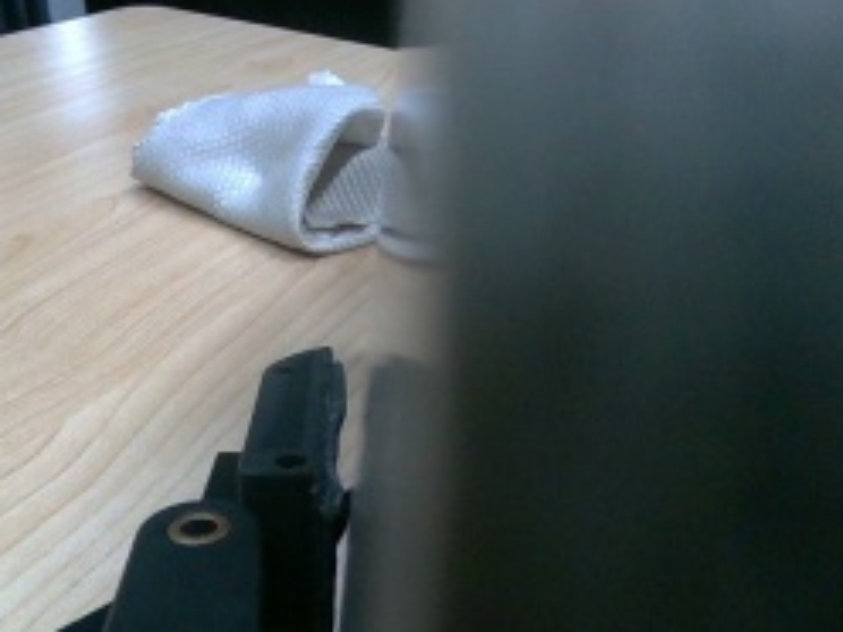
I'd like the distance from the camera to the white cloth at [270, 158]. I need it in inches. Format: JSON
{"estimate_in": 10.7}
